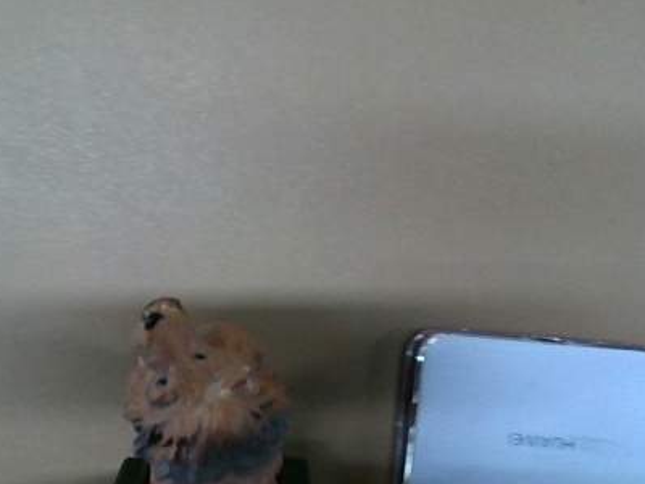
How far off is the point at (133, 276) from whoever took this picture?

approx. 0.177 m

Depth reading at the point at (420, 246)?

approx. 0.194 m

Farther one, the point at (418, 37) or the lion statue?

the point at (418, 37)

